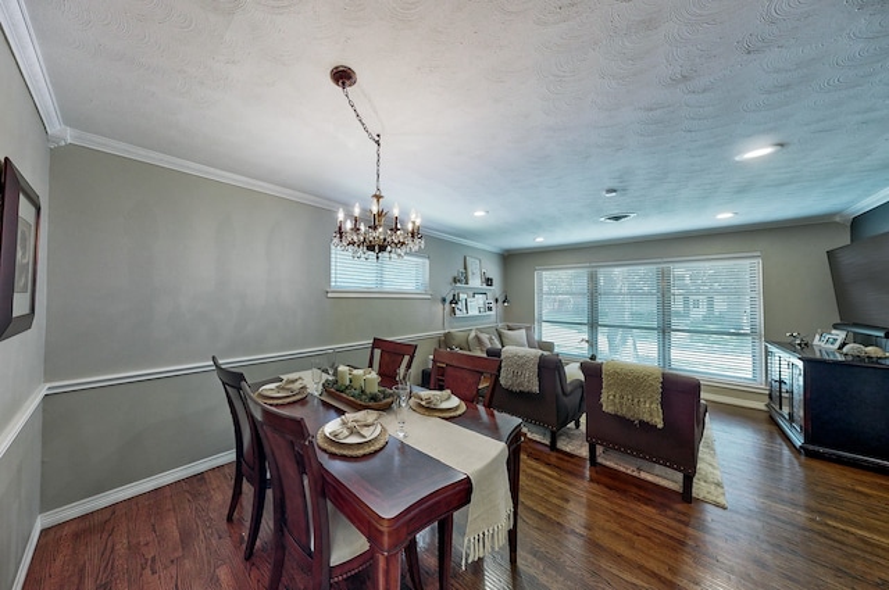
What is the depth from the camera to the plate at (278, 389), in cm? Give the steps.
Edge pixels: (258, 390), (300, 390)
Physical span parallel to the image plane ≈ 27.5 cm
Span in pixels = 300 - 258 = 42 px
Focal length ≈ 310 px
Depth = focal length · physical span / span in pixels = 310 · 27.5 / 42 = 203.0 cm
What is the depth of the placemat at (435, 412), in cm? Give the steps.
Edge pixels: (410, 408), (467, 409)
Physical span parallel to the image plane ≈ 32.6 cm
Span in pixels = √((467 - 410)² + (409 - 408)²) = 57 px
Depth = focal length · physical span / span in pixels = 310 · 32.6 / 57 = 177.3 cm
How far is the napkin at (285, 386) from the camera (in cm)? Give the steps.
Edge pixels: (257, 390), (306, 385)
Physical span parallel to the image plane ≈ 32.8 cm
Span in pixels = √((306 - 257)² + (390 - 385)²) = 49 px
Depth = focal length · physical span / span in pixels = 310 · 32.8 / 49 = 207.5 cm
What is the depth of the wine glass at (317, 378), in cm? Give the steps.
Edge pixels: (314, 364), (317, 396)
Physical span parallel to the image plane ≈ 22.8 cm
Span in pixels = √((317 - 314)² + (396 - 364)²) = 32 px
Depth = focal length · physical span / span in pixels = 310 · 22.8 / 32 = 220.9 cm
